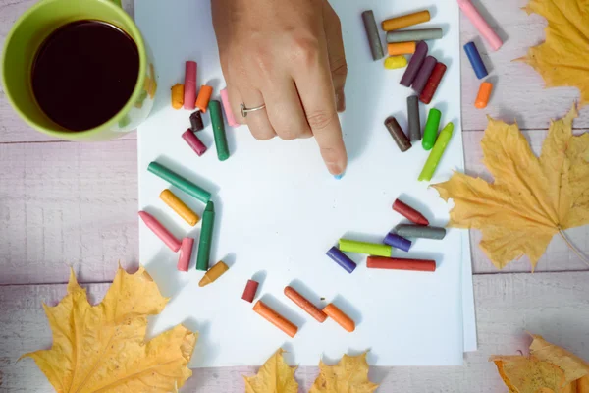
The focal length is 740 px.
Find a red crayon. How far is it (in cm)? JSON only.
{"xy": [401, 263], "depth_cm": 48.3}
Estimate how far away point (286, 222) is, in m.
0.487
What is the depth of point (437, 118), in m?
0.487
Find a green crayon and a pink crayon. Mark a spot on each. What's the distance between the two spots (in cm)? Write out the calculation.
Green crayon: pixel (205, 237), depth: about 47.9 cm
Pink crayon: pixel (190, 84), depth: about 48.1 cm
Offset across the image: about 9.9 cm
Depth offset = 48.1 - 47.9 = 0.2 cm
Total distance = sqrt(offset across the image^2 + depth offset^2) = sqrt(9.9^2 + 0.2^2) = 9.9 cm
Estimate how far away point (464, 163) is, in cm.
49.2
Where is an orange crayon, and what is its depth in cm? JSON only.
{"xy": [275, 318], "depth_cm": 48.0}
